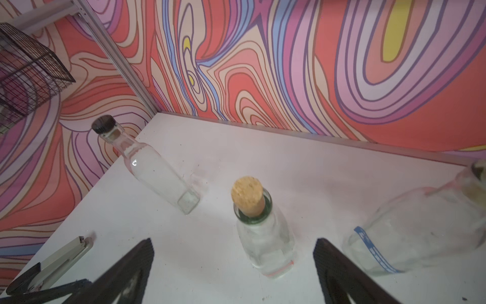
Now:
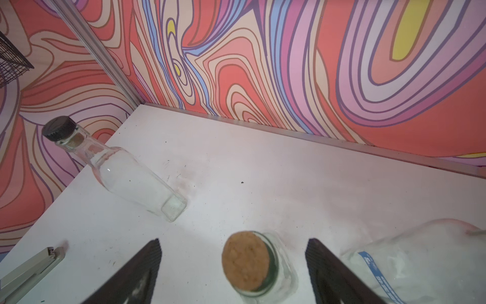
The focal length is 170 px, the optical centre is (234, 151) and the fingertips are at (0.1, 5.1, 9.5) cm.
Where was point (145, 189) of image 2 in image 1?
[165, 181]
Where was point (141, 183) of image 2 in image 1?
[162, 175]
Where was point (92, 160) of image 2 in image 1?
[125, 152]
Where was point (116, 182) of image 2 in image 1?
[142, 172]
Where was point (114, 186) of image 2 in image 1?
[141, 175]
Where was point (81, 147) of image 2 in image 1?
[117, 141]
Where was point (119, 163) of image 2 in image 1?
[145, 156]
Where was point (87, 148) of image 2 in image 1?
[122, 142]
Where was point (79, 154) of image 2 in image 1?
[115, 146]
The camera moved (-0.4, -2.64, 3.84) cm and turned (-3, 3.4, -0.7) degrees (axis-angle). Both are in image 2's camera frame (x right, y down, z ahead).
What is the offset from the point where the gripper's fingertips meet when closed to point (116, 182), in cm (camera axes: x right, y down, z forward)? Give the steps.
In image 1: (142, 172)
Lens distortion: small
Without the rotation = (142, 172) rotated by (3, -3.4, 0.7) degrees = (129, 162)
Disparity in y = 162 - 182 = -20 px
Pixels from centre = 162 - 151 = 11 px
Depth = (focal length * move down - pixels from centre * move ahead) / disparity = (170 * (-2.64) - 11 * 3.84) / (-20) = (-448.8 - 42.24) / (-20) = -491.04 / (-20) = 24.6 cm
Right of the camera ~ -17.1 cm
Down from the camera ~ 4.1 cm
Offset = (right, down, depth) - fingertips = (-17.1, 4.1, 24.6) - (0.1, 5.1, 9.5) = (-17.2, -1.0, 15.1) cm
Between the fingers? no
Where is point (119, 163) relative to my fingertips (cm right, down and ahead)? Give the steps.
In image 1: (145, 156)
Lens distortion: small
Without the rotation = (145, 156) rotated by (3, -3.4, 0.7) degrees = (132, 146)
Disparity in y = 146 - 163 = -17 px
Pixels from centre = 146 - 151 = -5 px
Depth = (focal length * move down - pixels from centre * move ahead) / disparity = (170 * (-2.64) - (-5) * 3.84) / (-17) = (-448.8 - (-19.2)) / (-17) = -429.6 / (-17) = 25.3 cm
Right of the camera = (x - centre x) * depth / focal length = (119 - 234) * 25.3 / 170 = -17.1 cm
Down from the camera = (y - centre y) * depth / focal length = (163 - 151) * 25.3 / 170 = 1.8 cm
Offset = (right, down, depth) - fingertips = (-17.1, 1.8, 25.3) - (0.1, 5.1, 9.5) = (-17.2, -3.3, 15.8) cm
Between the fingers? no
